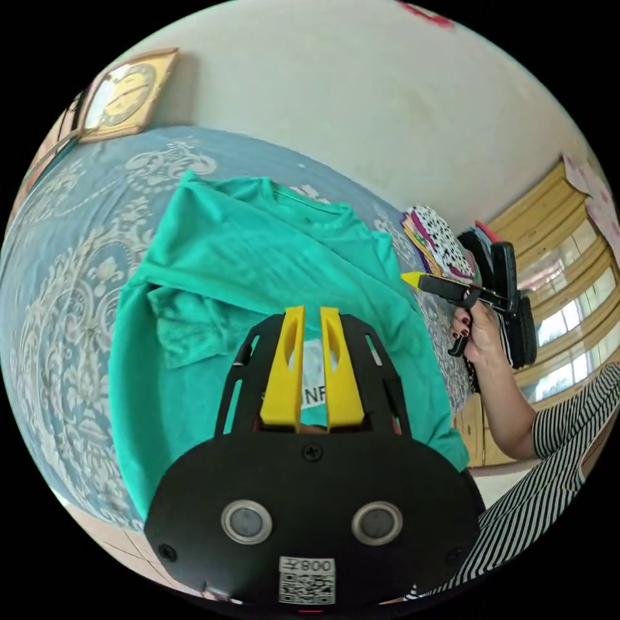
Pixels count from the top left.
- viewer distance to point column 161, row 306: 24.5 centimeters
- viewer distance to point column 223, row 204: 38.2 centimeters
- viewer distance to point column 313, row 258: 46.3 centimeters
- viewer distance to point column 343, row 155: 85.7 centimeters
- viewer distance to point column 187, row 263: 30.0 centimeters
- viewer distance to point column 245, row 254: 37.6 centimeters
